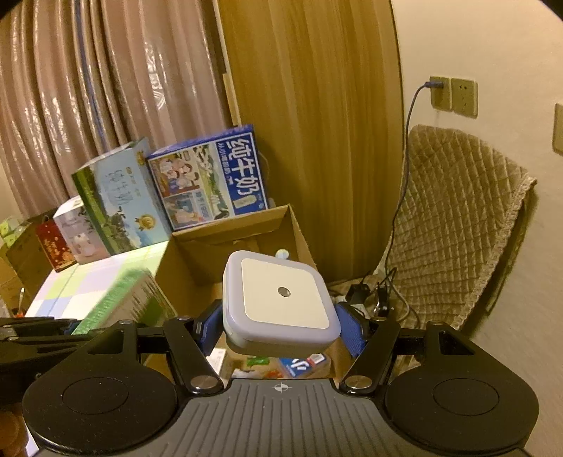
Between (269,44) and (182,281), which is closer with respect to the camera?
(182,281)

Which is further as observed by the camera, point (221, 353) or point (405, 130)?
point (405, 130)

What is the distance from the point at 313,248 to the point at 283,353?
31.73 inches

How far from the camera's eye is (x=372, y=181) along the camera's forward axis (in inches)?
32.19

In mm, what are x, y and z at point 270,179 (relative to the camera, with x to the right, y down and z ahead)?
(-29, -184, 749)

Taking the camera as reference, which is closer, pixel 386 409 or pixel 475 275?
pixel 386 409

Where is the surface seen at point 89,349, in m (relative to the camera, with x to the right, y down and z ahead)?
(-0.058, 0.033, 0.060)

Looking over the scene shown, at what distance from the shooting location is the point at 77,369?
0.159 feet

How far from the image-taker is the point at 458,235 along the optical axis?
51.6cm

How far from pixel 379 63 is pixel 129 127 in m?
1.342

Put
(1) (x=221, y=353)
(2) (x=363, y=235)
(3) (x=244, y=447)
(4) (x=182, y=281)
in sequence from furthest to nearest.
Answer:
(2) (x=363, y=235)
(4) (x=182, y=281)
(1) (x=221, y=353)
(3) (x=244, y=447)

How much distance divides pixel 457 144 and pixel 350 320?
574 mm

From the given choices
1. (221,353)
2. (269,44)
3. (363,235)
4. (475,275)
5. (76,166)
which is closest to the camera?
(221,353)

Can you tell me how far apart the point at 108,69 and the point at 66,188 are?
80.9 centimetres

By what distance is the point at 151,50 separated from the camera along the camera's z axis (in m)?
1.019

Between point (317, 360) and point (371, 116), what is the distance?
0.697m

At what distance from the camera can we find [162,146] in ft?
4.405

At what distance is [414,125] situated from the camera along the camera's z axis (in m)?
0.669

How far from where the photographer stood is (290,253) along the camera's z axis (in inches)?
19.04

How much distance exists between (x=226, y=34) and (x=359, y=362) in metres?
0.730

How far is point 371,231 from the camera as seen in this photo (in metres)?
0.929

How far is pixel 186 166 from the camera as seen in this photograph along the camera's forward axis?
0.599 meters

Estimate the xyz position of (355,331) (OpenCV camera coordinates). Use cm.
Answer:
(3.2, 3.8, 10.7)
